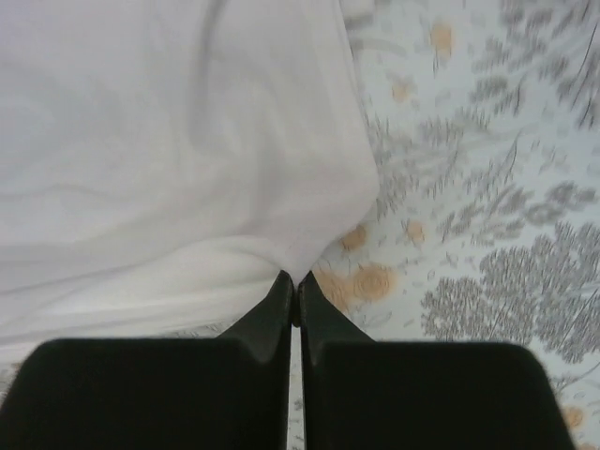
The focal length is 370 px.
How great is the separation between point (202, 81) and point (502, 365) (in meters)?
0.272

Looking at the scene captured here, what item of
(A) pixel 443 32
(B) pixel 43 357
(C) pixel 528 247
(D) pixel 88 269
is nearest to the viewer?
(B) pixel 43 357

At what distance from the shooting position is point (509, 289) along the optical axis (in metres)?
0.269

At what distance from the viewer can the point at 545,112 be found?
0.241 metres

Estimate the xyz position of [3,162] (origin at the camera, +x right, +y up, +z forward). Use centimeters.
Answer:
(-23.6, 5.3, 28.9)

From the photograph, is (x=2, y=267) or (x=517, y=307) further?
(x=2, y=267)

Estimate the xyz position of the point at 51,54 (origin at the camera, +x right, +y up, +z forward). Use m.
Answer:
(-0.187, 0.131, 0.273)

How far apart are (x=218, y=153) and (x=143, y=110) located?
65 millimetres

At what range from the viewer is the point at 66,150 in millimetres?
284

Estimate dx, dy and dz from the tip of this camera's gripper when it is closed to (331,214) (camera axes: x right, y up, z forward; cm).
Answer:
(2.3, 2.9, 10.6)

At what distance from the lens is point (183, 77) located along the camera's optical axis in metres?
0.262

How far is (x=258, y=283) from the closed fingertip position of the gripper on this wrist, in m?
0.083

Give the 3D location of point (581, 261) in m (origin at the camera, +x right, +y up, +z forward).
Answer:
(0.199, -0.023, 0.258)

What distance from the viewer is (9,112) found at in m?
0.284

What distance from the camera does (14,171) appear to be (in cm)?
28.9

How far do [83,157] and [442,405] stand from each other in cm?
31.8

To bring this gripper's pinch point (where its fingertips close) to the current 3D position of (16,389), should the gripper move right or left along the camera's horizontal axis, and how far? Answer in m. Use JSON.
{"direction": "left", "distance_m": 0.024}

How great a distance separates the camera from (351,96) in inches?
9.76

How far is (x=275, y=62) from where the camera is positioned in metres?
0.250

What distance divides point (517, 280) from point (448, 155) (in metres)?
0.105

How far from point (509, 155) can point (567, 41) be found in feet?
0.248

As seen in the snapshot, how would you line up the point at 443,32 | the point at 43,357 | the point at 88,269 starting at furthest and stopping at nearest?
the point at 88,269 > the point at 443,32 > the point at 43,357

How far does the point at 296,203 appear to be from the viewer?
262mm

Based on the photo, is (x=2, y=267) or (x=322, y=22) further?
(x=2, y=267)

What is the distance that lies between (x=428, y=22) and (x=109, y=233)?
276 mm

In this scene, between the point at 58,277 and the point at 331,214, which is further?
the point at 58,277

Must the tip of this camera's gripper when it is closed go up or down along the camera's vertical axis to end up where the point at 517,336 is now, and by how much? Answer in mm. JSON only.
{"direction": "down", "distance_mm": 62}
